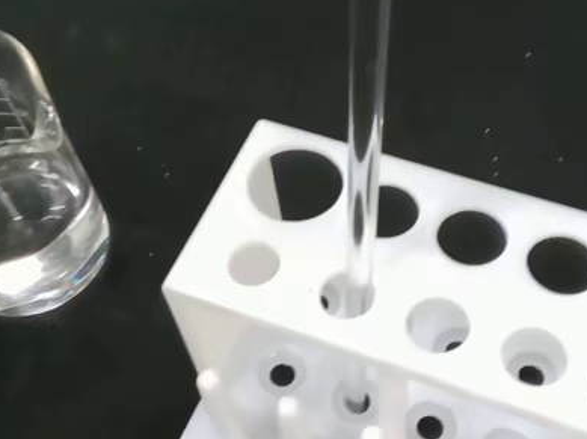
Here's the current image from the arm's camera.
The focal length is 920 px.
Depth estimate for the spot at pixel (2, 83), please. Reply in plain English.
The spot at pixel (2, 83) appears at a camera distance of 0.352 m.

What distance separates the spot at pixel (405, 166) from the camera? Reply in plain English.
From where the picture was taken, the spot at pixel (405, 166) is about 0.295 m away.

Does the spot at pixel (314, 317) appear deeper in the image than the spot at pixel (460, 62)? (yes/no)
No.

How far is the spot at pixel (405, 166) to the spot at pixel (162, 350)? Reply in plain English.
The segment joining the spot at pixel (405, 166) and the spot at pixel (162, 350) has a length of 0.130 m.

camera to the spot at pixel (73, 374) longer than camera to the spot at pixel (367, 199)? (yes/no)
Yes.

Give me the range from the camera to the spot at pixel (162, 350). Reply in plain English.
The distance between the lens and the spot at pixel (162, 350) is 0.364 m.

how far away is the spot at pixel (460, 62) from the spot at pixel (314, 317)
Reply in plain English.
Taking depth into account, the spot at pixel (314, 317) and the spot at pixel (460, 62) are 0.209 m apart.

